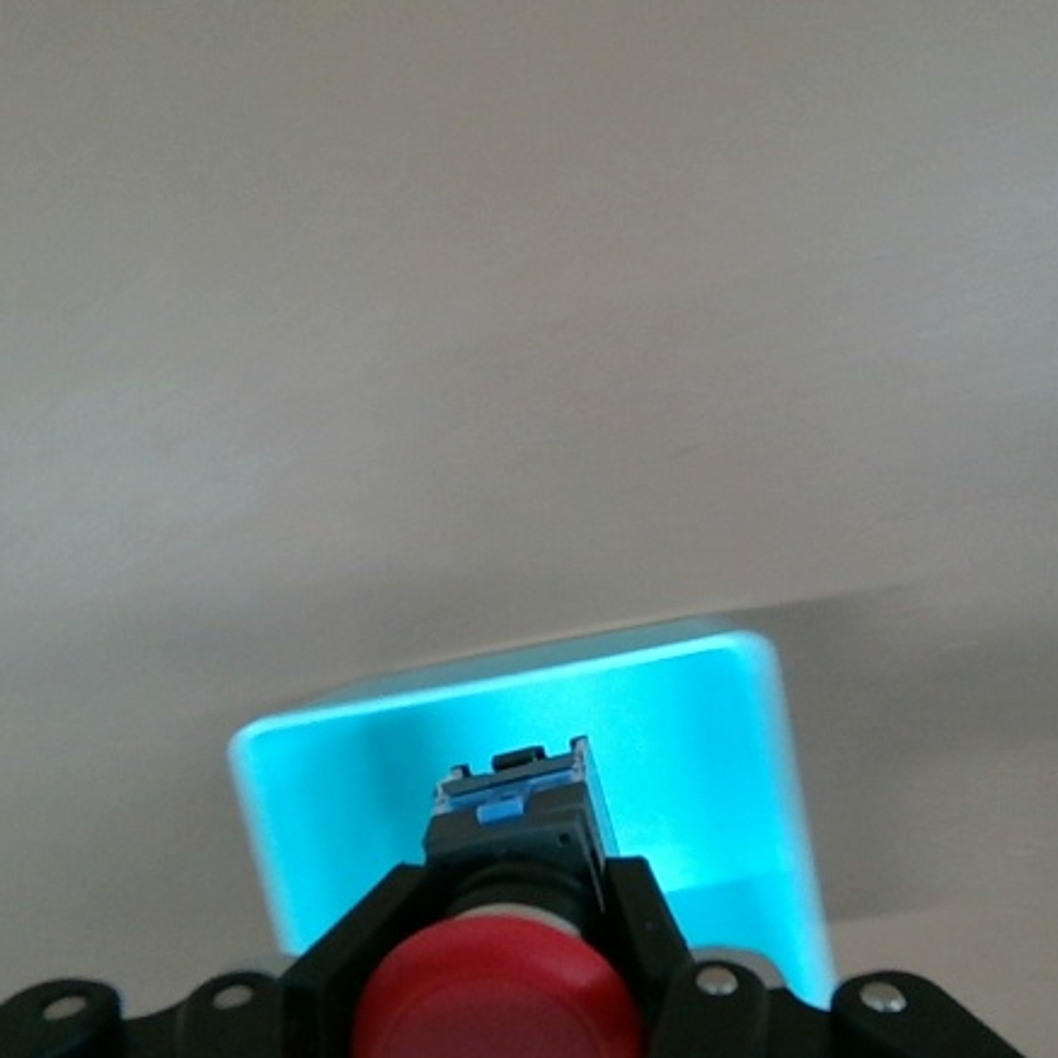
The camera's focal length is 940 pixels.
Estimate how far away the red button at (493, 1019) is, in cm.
12.3
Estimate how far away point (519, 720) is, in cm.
31.5
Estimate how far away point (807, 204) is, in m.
0.29
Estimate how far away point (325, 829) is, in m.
0.28
